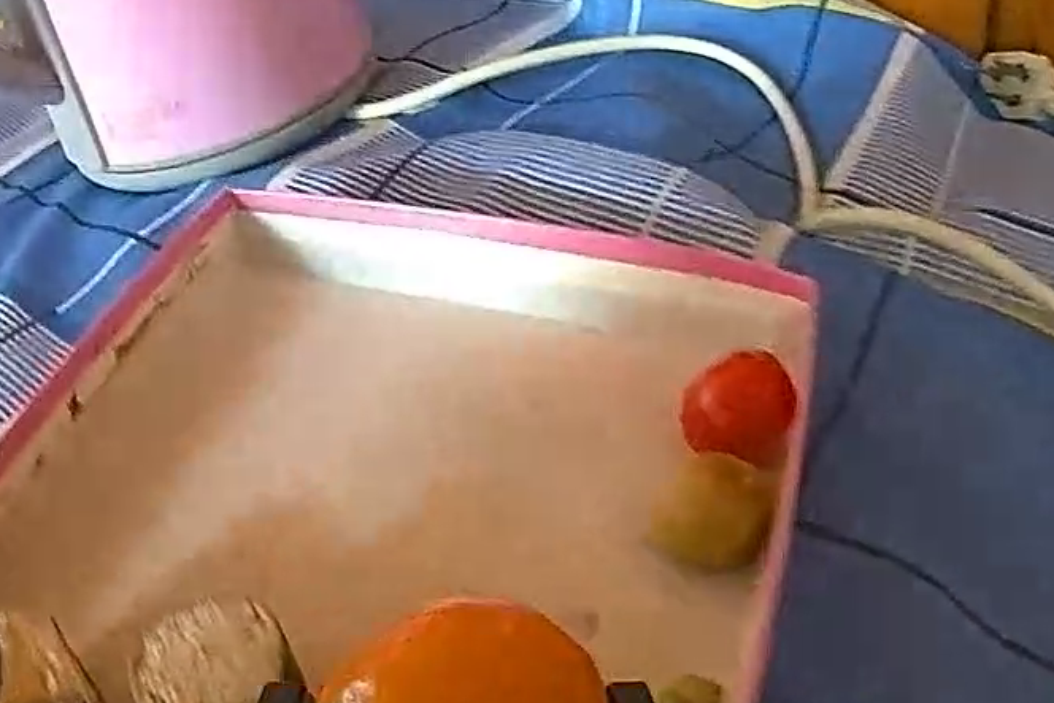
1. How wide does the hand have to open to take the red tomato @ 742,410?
27 mm.
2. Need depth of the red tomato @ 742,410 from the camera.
223 mm.
